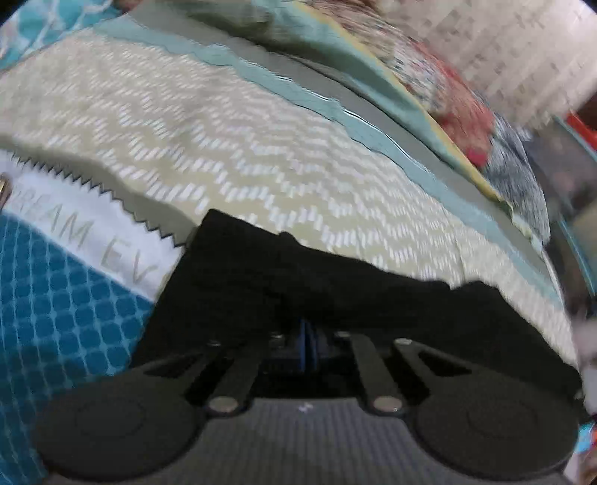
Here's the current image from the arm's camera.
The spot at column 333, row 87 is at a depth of 42.7 cm.
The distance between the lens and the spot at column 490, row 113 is 59.1 cm.
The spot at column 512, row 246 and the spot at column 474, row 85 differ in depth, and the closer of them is the spot at column 512, row 246.
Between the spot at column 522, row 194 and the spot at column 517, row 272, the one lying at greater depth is the spot at column 522, row 194.
